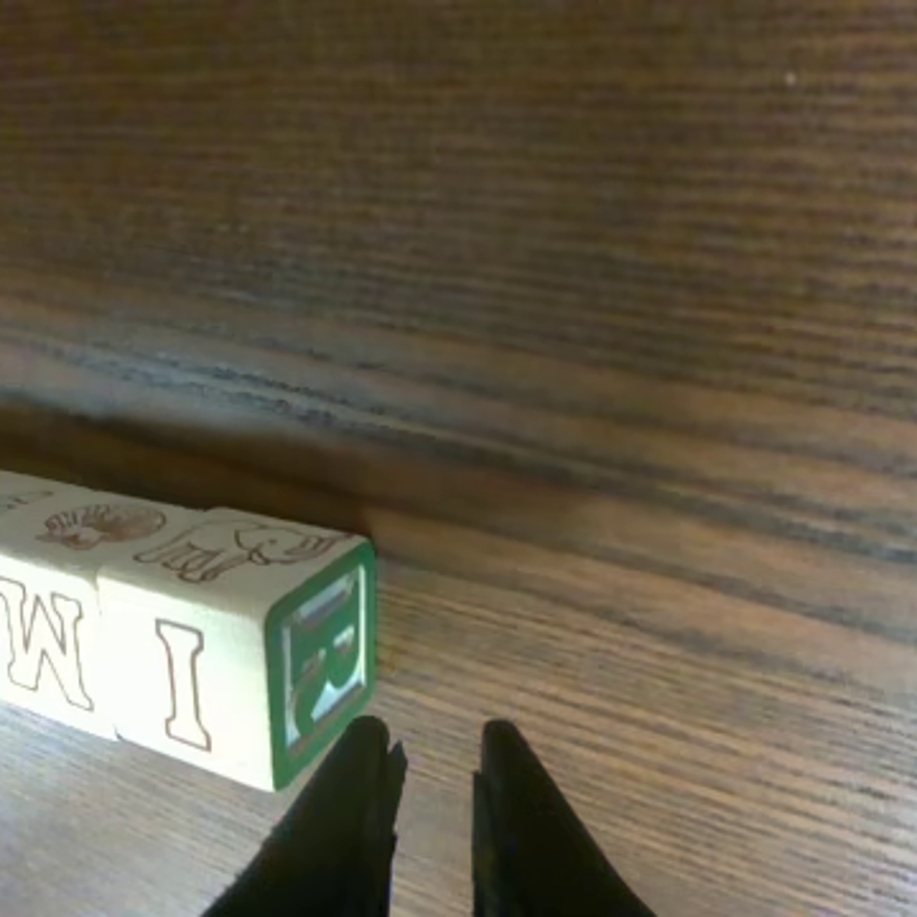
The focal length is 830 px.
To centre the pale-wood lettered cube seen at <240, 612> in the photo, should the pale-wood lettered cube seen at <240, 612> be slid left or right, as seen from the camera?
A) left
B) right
B
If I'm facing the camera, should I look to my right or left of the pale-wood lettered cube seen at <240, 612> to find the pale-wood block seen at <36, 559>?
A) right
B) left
A
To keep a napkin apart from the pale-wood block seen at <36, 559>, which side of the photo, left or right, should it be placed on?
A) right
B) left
A
